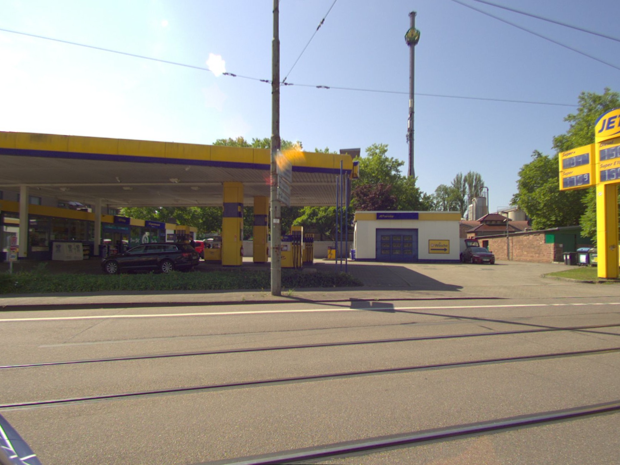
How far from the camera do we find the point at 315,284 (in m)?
14.4

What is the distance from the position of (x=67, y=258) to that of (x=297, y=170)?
18476 millimetres

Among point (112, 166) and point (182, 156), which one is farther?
point (112, 166)

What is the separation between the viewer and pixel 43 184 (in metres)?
21.5

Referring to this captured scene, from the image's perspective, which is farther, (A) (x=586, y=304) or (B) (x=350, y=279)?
(B) (x=350, y=279)

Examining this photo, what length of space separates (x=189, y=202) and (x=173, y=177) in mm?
11412

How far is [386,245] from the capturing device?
4292 cm

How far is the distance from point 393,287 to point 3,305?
1169cm

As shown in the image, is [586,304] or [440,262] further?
[440,262]

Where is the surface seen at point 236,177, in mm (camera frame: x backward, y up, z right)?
(-19470, 2703, -3718)

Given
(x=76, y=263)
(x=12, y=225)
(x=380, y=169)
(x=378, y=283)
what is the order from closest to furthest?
(x=378, y=283) → (x=12, y=225) → (x=76, y=263) → (x=380, y=169)

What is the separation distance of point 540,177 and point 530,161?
2.40m

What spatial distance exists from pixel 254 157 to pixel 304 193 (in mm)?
9160

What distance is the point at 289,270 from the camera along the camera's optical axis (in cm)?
1532

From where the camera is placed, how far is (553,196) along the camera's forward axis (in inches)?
1520

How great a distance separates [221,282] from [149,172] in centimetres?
806

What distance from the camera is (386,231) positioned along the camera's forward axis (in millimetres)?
35403

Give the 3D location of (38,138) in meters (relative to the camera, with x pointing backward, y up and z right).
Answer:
(-14.70, 3.54, -10.44)

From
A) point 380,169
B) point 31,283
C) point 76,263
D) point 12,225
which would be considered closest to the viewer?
point 31,283

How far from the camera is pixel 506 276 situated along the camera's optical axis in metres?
20.8

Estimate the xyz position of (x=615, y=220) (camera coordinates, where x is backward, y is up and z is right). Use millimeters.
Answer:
(-18985, 579, 14776)

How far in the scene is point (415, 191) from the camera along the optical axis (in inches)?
2329

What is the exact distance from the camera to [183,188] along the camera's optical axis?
76.3 ft
